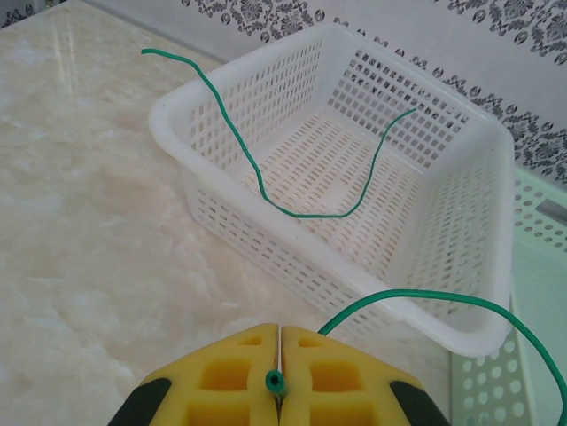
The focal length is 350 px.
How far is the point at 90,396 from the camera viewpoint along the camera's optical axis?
20.7 cm

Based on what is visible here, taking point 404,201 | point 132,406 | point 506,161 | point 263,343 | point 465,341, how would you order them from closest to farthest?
point 132,406
point 263,343
point 465,341
point 506,161
point 404,201

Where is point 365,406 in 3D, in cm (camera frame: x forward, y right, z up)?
(5.9, 1.5, -3.2)

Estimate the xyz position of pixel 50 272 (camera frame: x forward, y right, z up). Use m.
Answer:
(0.243, -0.160, -0.039)

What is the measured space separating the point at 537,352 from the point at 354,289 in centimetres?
28.2

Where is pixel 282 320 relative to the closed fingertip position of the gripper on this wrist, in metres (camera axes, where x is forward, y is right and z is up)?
(0.186, 0.003, -0.050)

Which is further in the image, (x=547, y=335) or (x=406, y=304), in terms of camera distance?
(x=547, y=335)

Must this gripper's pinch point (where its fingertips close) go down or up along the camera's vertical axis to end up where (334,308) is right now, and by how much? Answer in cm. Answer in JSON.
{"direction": "down", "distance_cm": 3.7}

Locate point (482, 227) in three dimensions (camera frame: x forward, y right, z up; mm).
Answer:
(293, 174, -10)

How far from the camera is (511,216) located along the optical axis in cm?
28.8

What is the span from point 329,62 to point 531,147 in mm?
336

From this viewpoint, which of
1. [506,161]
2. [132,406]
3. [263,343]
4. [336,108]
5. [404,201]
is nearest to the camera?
[132,406]

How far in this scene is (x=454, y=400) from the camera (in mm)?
278

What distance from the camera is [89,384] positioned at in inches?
8.29

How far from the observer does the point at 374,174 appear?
43.5 centimetres

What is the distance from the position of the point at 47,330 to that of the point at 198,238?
0.125 m

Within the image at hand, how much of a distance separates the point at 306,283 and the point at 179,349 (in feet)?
0.333

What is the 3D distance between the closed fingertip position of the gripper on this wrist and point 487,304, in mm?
177

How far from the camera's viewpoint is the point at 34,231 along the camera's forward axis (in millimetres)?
257

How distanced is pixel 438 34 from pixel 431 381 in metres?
0.408

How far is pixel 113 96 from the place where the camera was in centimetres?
37.5

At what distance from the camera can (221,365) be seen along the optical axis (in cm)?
7.2

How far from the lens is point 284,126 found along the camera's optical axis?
0.421 metres

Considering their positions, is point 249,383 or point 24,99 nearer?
point 249,383

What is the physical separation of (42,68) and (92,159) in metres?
0.141

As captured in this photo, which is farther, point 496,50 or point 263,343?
point 496,50

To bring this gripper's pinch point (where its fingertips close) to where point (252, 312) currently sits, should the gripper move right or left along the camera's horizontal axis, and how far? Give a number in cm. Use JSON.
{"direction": "left", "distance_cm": 2.1}
